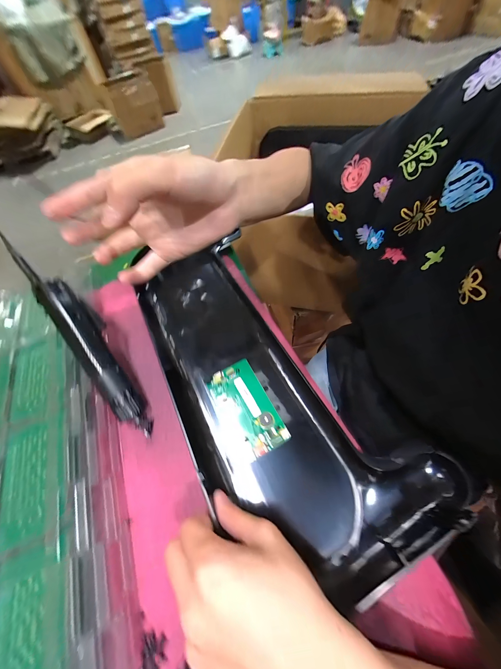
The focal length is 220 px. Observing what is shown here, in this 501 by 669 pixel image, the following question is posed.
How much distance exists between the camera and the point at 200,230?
20.5cm

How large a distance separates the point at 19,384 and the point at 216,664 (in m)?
0.324

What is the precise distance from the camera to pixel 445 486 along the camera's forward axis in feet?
0.652

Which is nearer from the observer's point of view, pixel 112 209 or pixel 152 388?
pixel 112 209

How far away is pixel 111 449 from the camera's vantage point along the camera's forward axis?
252mm

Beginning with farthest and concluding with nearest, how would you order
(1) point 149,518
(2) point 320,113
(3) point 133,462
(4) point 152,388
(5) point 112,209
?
1. (2) point 320,113
2. (4) point 152,388
3. (3) point 133,462
4. (1) point 149,518
5. (5) point 112,209

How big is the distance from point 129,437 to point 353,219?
389mm

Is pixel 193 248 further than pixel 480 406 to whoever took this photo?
No

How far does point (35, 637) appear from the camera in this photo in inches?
6.50

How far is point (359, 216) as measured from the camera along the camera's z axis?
28.0 centimetres

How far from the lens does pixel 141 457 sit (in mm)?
258

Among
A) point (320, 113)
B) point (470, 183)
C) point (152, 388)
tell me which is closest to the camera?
point (470, 183)

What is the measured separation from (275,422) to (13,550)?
0.842ft

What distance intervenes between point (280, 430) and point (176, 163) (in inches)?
10.18

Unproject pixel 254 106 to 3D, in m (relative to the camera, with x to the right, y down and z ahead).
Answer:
(0.011, -0.711, 0.692)

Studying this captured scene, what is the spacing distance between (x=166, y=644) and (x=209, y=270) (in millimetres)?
408

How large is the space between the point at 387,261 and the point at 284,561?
1.044ft

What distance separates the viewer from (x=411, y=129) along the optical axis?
0.207 m

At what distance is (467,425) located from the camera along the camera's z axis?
0.802ft

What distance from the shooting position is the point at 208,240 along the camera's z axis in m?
0.213

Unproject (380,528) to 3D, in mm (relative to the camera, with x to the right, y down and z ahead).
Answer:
(114, 170, 195)

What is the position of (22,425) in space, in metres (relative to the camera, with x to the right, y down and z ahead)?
(-0.251, 0.100, 0.244)

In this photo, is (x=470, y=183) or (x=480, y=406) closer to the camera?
(x=470, y=183)
